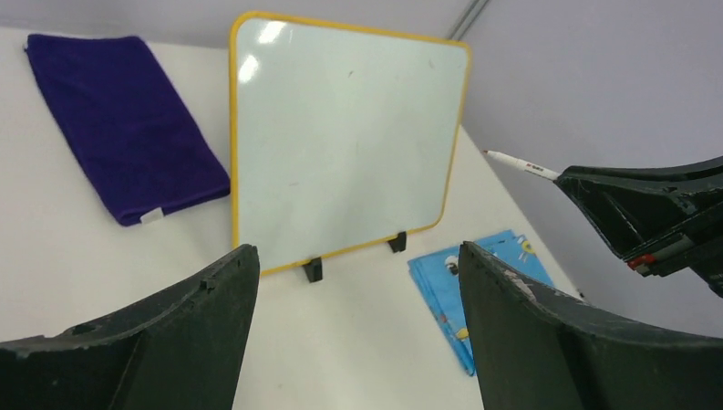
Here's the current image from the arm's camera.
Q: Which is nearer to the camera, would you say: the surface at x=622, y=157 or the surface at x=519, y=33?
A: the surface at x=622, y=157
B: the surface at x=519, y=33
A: A: the surface at x=622, y=157
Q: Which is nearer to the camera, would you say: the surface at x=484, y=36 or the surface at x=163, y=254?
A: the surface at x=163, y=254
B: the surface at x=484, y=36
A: A: the surface at x=163, y=254
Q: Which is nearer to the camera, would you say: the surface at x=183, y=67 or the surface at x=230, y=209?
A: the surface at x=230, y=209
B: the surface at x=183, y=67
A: A: the surface at x=230, y=209
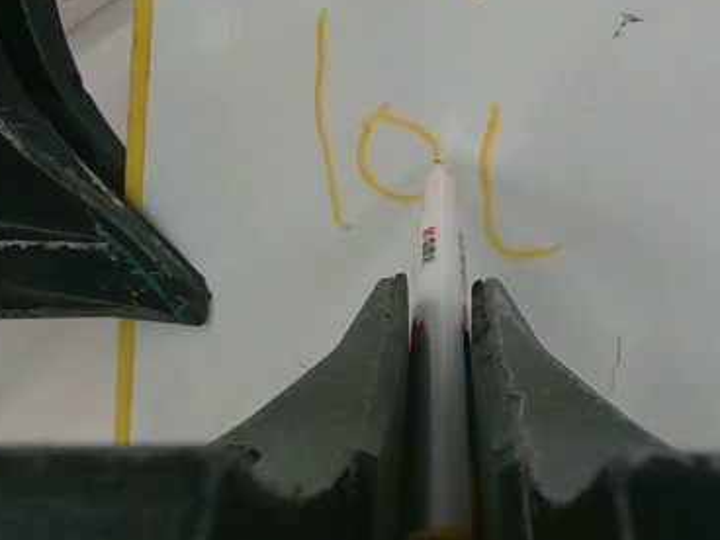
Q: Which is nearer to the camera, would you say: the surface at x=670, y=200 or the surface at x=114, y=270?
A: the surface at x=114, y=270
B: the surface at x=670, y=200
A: B: the surface at x=670, y=200
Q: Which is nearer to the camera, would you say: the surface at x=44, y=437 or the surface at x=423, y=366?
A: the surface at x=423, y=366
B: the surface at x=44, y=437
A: A: the surface at x=423, y=366
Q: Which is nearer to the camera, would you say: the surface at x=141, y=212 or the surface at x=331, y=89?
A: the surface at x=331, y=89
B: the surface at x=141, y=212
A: A: the surface at x=331, y=89
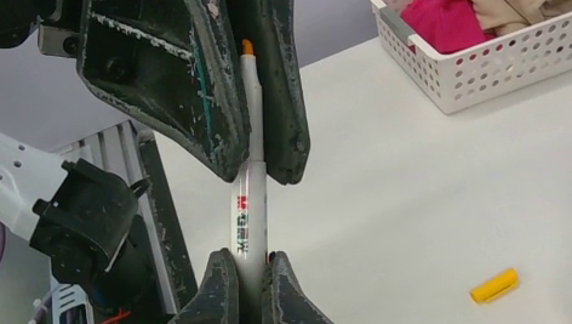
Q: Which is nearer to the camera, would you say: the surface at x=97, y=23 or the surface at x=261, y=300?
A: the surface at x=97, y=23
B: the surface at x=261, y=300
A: B: the surface at x=261, y=300
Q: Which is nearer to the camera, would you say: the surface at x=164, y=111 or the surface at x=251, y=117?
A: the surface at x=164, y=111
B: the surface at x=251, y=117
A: B: the surface at x=251, y=117
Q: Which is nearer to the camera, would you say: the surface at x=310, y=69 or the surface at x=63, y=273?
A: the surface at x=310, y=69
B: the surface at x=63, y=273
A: B: the surface at x=63, y=273
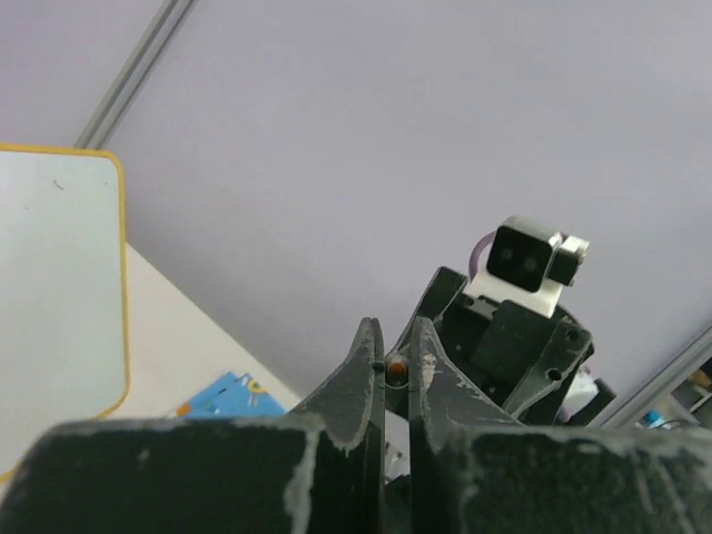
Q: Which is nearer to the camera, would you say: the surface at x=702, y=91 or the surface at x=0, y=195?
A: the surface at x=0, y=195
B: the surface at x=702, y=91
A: A: the surface at x=0, y=195
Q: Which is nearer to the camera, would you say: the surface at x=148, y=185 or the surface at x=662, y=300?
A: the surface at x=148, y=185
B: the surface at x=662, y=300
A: B: the surface at x=662, y=300
